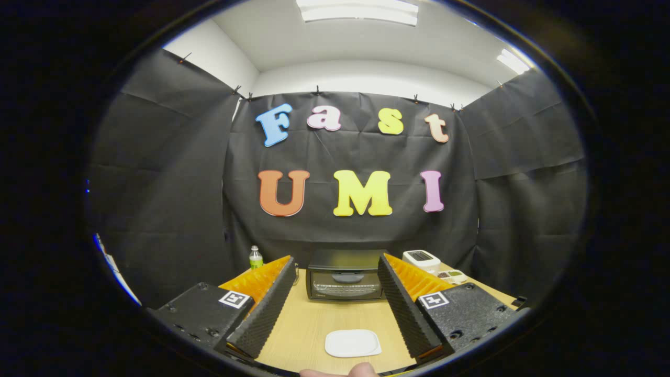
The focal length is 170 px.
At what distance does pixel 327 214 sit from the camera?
0.953 metres

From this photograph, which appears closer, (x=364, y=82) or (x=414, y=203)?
(x=414, y=203)

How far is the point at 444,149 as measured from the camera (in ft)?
3.480

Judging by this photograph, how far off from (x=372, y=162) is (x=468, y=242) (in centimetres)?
102.8

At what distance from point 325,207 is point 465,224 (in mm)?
1027

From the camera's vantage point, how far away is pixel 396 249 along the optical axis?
0.936m

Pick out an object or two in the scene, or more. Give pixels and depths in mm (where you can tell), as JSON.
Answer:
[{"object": "white appliance", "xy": [422, 260], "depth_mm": 618}, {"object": "black toaster oven", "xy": [344, 275], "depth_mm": 512}, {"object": "green label", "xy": [256, 257], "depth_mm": 600}, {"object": "white plate", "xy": [353, 342]}, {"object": "wooden table", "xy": [314, 324]}]

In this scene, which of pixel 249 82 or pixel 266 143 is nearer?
pixel 266 143

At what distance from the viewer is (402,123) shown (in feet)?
3.630

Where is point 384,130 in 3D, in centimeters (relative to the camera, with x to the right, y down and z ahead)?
(31.3, -49.1, 108.3)

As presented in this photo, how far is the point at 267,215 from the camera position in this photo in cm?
90.5

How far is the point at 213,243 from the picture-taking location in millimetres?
727

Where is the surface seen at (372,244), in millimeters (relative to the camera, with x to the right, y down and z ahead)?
(191, 360, 928)

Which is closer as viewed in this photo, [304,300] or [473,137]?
[304,300]

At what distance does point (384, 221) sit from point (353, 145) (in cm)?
58.3

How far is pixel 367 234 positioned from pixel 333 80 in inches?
68.21

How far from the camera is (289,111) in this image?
1049 mm

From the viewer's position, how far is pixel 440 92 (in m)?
1.318
